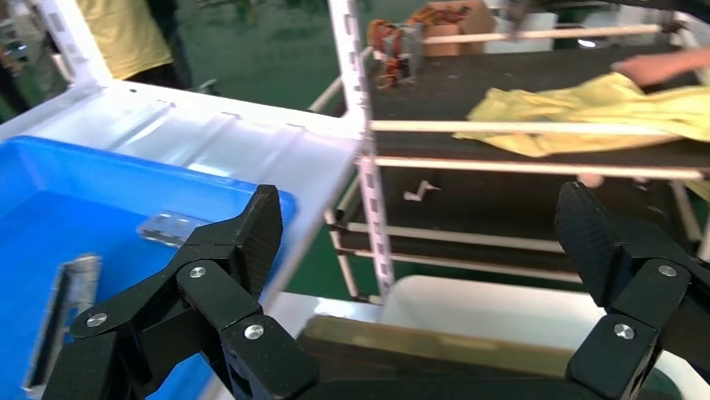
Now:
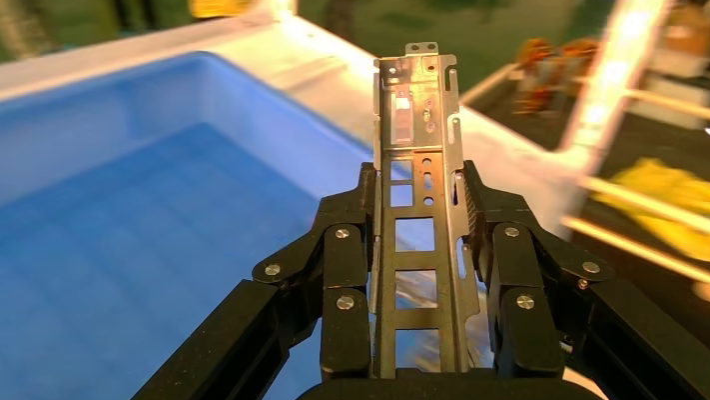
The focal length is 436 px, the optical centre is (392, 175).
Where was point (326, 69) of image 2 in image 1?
[152, 114]
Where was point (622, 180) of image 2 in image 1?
[474, 114]
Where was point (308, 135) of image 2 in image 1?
[116, 172]
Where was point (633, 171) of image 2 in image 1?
[481, 104]
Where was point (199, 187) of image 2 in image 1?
[42, 239]
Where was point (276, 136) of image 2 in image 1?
[97, 181]
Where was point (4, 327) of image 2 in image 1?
out of view
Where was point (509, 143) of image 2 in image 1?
[311, 121]
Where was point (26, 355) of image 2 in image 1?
out of view
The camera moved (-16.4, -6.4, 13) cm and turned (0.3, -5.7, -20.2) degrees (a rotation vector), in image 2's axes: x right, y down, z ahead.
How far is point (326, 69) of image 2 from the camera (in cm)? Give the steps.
In image 1: (152, 114)
Lens distortion: small
Corrected for the turn = (152, 114) rotated by (-0.3, 5.7, 20.2) degrees = (238, 51)
Parallax in x = 238 − 326 = -88 px
Pixels from centre = 238 − 392 = -154 px
Depth = (focal length × move right − pixels from centre × move ahead) ÷ parallax = (436 × (-16.4) − (-154) × 13) ÷ (-88) = (-7150.4 − (-2002)) ÷ (-88) = -5148.4 ÷ (-88) = 58.5 cm
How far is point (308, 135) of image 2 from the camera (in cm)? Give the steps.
In image 1: (116, 172)
Lens distortion: small
Corrected for the turn = (116, 172) rotated by (-0.3, 5.7, 20.2) degrees = (189, 92)
Parallax in x = 189 − 308 = -119 px
Pixels from centre = 189 − 392 = -203 px
Depth = (focal length × move right − pixels from centre × move ahead) ÷ parallax = (436 × (-16.4) − (-203) × 13) ÷ (-119) = (-7150.4 − (-2639)) ÷ (-119) = -4511.4 ÷ (-119) = 37.9 cm
